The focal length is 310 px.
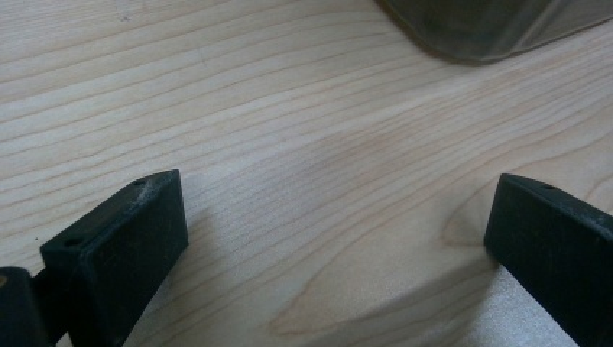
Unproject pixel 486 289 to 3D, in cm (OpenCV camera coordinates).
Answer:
(5.3, 3.4, 9.2)

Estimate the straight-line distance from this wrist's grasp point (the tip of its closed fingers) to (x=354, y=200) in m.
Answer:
0.012

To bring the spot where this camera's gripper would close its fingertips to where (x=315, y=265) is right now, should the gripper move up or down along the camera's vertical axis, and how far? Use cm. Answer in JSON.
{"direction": "down", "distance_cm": 2.0}

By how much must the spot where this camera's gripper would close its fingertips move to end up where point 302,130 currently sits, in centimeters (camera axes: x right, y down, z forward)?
(-1.1, -2.3, 0.1)

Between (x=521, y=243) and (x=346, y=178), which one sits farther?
(x=346, y=178)

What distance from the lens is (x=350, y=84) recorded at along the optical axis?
0.124m

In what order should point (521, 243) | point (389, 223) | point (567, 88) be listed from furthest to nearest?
point (567, 88) > point (389, 223) > point (521, 243)

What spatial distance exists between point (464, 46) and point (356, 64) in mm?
43

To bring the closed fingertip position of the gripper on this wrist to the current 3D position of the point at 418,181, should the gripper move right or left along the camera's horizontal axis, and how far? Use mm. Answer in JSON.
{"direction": "right", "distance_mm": 28}

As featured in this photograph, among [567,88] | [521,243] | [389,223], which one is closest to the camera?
[521,243]

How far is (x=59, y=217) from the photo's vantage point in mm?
101

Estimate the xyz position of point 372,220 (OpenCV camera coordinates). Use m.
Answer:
(0.021, 0.015, 0.101)

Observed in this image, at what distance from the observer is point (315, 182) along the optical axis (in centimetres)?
10.6

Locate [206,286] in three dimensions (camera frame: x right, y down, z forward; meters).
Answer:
(-0.030, 0.033, 0.092)

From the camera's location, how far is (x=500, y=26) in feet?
0.368

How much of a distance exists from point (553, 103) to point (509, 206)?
0.238 feet

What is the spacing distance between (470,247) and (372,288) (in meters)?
0.034

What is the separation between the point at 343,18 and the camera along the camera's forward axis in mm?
140

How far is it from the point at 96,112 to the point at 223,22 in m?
0.064

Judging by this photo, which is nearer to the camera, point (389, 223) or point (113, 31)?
point (389, 223)

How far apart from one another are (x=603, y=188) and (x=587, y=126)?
0.025 m

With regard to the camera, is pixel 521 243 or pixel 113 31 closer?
pixel 521 243

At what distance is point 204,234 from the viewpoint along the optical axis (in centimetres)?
9.9

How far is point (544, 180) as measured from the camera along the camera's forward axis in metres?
0.107

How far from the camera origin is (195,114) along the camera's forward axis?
117 mm

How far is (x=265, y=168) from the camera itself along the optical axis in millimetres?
108

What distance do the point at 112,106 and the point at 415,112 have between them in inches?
4.55
